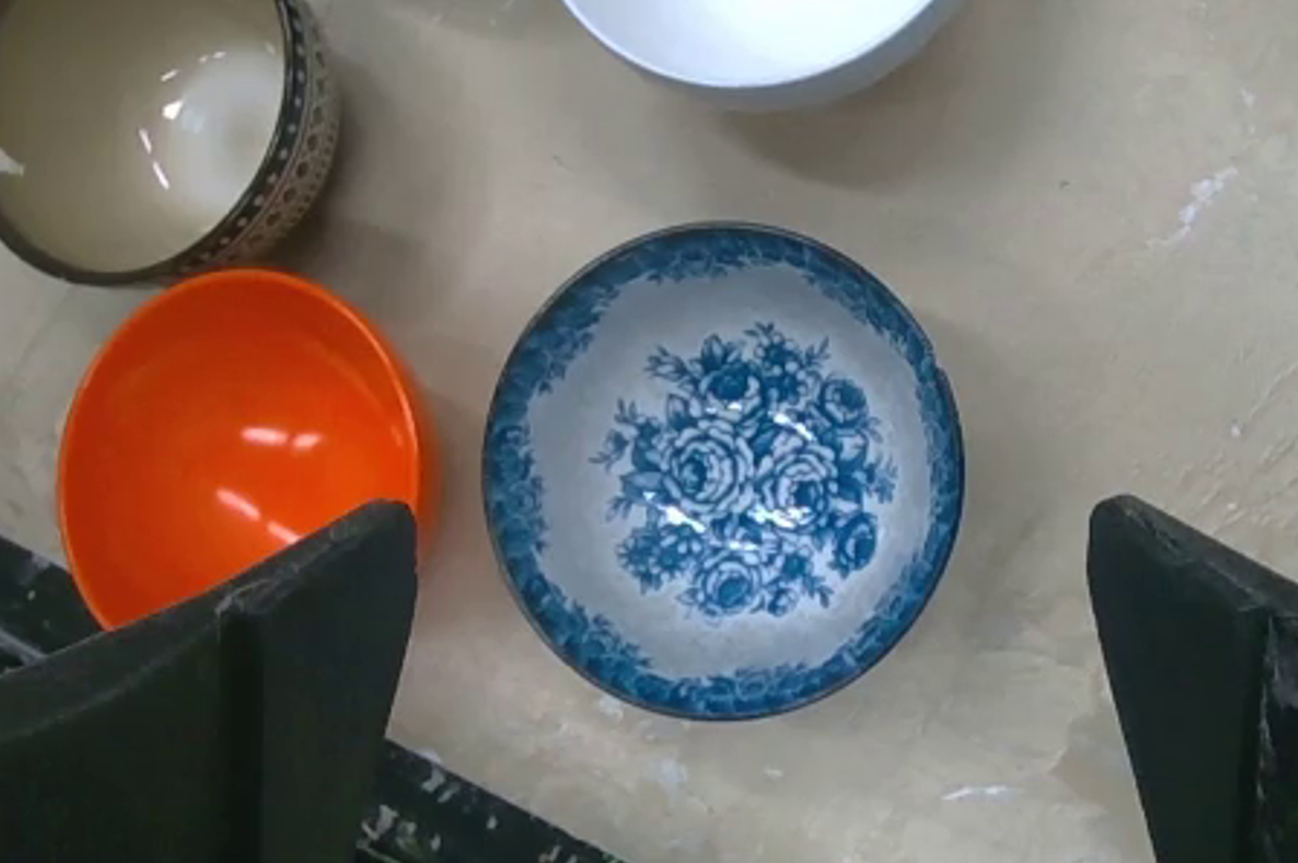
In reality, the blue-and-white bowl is 11.8 centimeters wide.
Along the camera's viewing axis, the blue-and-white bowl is 31.8 centimeters out.
